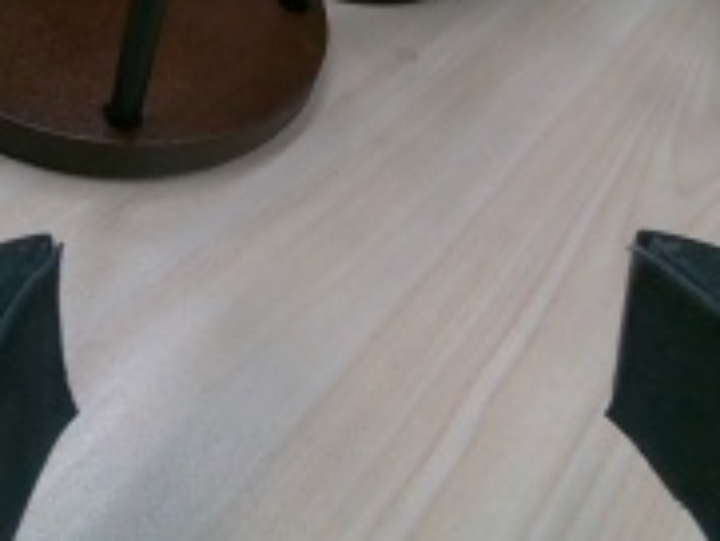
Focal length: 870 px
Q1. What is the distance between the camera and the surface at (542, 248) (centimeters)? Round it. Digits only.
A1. 21

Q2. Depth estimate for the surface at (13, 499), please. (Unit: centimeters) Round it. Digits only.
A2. 8

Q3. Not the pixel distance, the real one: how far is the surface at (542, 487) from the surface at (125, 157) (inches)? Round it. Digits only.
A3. 4

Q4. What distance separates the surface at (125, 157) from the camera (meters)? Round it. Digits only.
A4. 0.18

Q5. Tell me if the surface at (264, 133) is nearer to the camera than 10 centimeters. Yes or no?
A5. no

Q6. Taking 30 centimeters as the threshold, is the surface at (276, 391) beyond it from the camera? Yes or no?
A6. no

